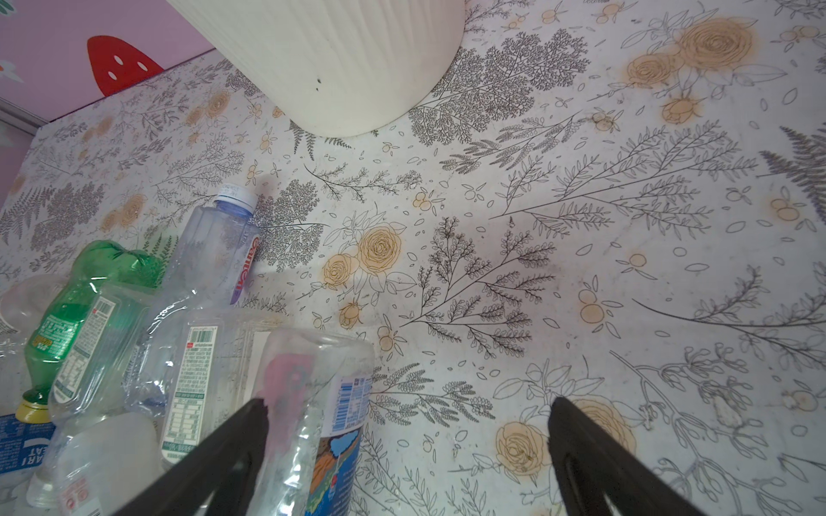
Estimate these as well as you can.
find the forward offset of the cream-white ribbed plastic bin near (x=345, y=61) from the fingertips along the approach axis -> around 189 mm
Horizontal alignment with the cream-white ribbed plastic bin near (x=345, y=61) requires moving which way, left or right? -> left
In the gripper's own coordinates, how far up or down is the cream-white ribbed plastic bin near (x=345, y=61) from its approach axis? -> up 109 mm
